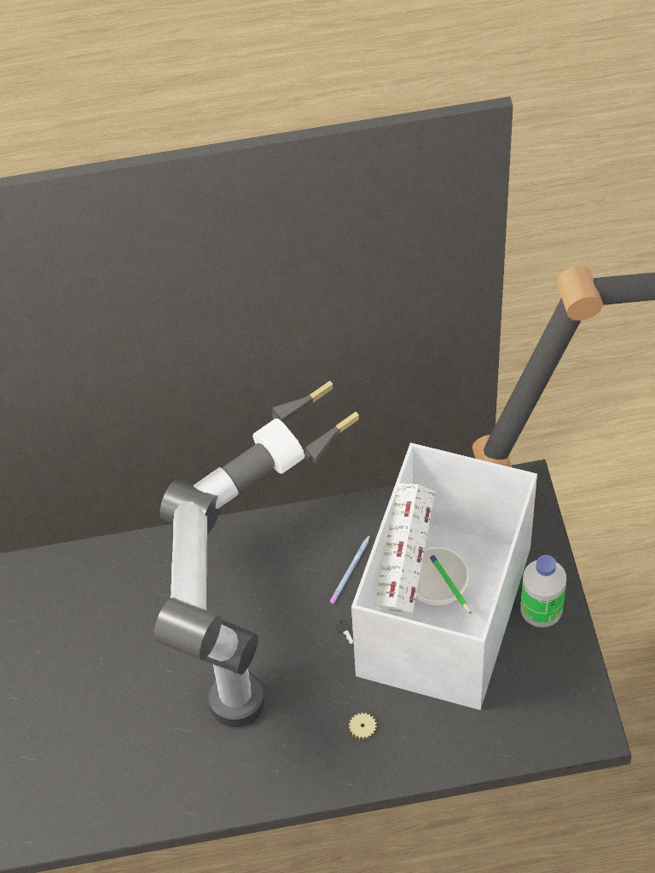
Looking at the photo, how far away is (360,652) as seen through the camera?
292.2 centimetres

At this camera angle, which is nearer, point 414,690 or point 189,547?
point 189,547

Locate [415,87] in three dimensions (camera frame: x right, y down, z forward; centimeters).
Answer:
(21.4, -84.7, 468.9)

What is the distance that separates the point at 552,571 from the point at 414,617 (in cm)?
24.8

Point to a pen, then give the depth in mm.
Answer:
[350,570], 3090 mm

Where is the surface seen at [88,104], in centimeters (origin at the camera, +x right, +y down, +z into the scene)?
(-58.2, -80.8, 470.2)

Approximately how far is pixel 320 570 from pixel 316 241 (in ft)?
1.797

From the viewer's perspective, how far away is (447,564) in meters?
3.078

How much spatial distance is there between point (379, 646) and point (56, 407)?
0.876 meters

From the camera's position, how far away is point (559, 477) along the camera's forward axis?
4046mm

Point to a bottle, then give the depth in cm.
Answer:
(543, 592), 294.4 cm

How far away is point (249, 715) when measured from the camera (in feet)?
9.612

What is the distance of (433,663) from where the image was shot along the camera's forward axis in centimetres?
287.5

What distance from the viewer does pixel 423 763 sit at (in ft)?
9.538

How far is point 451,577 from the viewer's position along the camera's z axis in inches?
121.06

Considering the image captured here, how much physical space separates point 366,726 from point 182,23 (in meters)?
2.449

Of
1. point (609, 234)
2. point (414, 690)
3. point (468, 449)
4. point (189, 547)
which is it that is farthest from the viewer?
point (609, 234)

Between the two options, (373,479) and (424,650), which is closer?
(424,650)

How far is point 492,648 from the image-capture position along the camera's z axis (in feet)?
9.524
